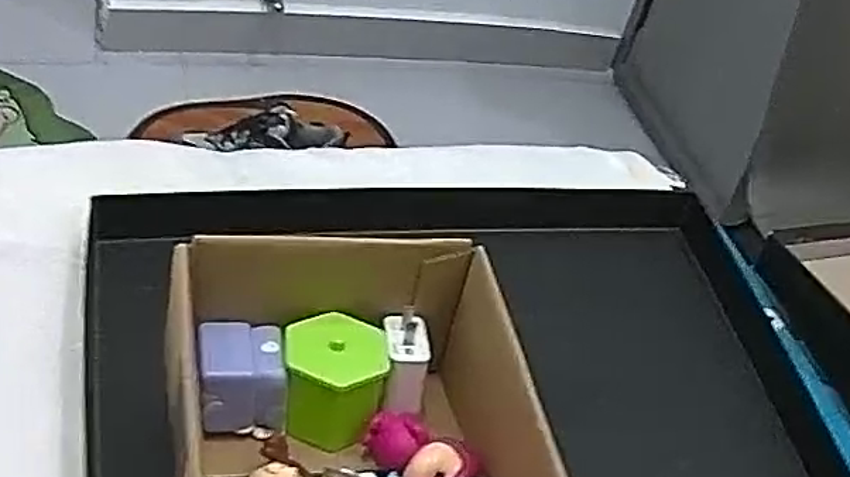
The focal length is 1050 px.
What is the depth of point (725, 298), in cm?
72.1
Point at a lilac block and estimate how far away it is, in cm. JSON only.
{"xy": [239, 370], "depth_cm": 50.6}
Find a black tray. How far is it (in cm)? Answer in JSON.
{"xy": [674, 443], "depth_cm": 62.2}
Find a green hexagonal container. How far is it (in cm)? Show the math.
Location: (338, 373)
Edges: (284, 384), (386, 384)
Span in pixels = 386 − 284 = 102 px
Actual span ≈ 5.1 cm
Distance from the camera = focal length × actual span ÷ span in pixels = 1050 × 5.1 ÷ 102 = 52.5 cm
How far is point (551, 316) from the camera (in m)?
0.67
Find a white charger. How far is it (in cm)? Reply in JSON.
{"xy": [408, 352], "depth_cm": 54.1}
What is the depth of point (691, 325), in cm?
70.0
